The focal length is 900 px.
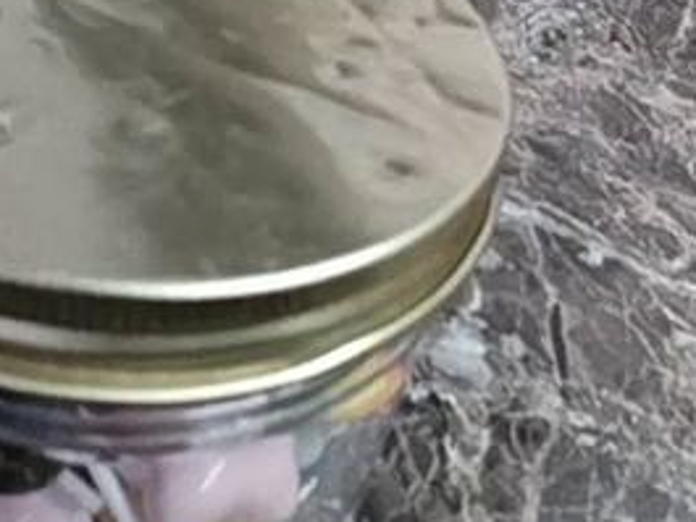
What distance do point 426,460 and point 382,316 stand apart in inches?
2.68

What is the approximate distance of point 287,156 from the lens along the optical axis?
7.7cm

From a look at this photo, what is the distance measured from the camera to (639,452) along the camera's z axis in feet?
0.473

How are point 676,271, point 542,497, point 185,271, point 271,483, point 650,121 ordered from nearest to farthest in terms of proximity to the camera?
point 185,271, point 271,483, point 542,497, point 676,271, point 650,121

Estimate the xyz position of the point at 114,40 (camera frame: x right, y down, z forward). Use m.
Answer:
(-0.023, -0.021, 0.083)

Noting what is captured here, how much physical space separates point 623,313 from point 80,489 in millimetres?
108

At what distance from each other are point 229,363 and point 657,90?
181 mm

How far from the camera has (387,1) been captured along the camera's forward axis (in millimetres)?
100

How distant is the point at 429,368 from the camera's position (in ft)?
0.496

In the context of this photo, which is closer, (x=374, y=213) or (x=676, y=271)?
(x=374, y=213)

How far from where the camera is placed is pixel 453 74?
0.092m

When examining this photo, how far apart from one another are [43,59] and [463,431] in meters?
0.092

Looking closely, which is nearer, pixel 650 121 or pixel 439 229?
pixel 439 229

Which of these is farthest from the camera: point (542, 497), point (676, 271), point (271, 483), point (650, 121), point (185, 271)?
point (650, 121)

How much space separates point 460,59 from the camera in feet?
0.310

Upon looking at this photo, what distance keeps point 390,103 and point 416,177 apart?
0.010 m

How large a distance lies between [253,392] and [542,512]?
7.7cm

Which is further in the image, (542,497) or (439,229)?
(542,497)

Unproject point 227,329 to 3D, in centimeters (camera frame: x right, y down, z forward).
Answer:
(-0.9, 0.5, 6.8)

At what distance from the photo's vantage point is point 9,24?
3.23 inches

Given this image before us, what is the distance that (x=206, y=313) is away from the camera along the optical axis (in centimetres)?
6.6

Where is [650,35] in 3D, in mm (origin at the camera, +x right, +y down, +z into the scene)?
(85, -61, 237)

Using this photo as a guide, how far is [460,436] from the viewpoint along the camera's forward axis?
0.468 feet
